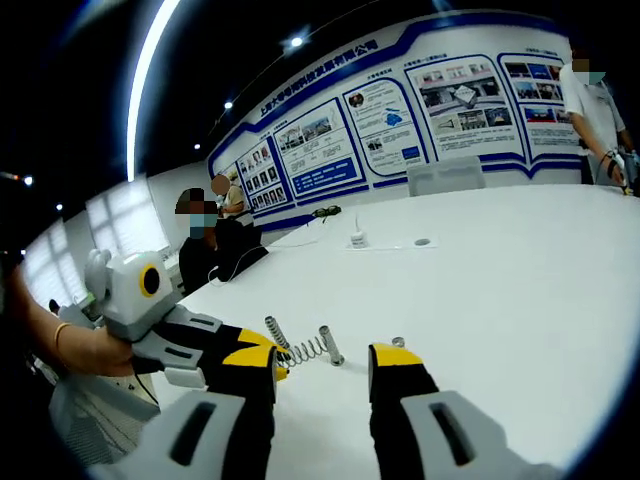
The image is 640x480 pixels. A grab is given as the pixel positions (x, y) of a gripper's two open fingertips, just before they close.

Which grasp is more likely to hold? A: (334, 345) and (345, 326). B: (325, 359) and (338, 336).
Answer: B

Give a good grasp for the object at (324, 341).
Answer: [[325, 358], [335, 337]]

